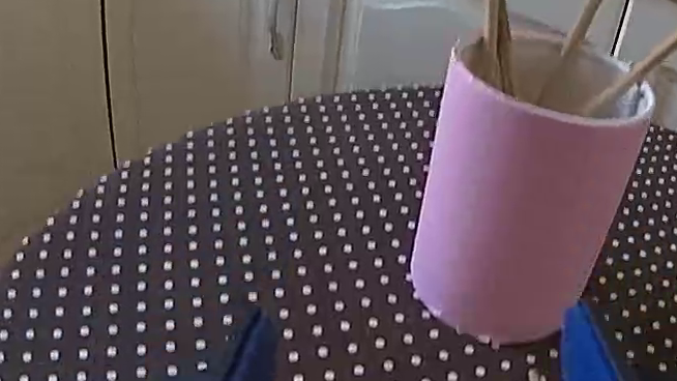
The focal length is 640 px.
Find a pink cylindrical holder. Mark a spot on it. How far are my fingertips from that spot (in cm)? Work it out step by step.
Where the fingertips would meet: at (414, 322), depth ≈ 13.1 cm
Pink cylindrical holder: at (527, 185), depth ≈ 21.9 cm
Forward = object depth - fingertip depth = 21.9 - 13.1 = 8.8 cm
Right of the fingertips ≈ 3.9 cm
Down from the fingertips ≈ -2.5 cm
Straight-line distance = sqrt(forward^2 + right^2 + down^2) = sqrt(8.8^2 + 3.9^2 + (-2.5)^2) = 9.9 cm
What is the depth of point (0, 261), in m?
0.920
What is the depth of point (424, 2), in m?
0.735
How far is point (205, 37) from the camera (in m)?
0.910
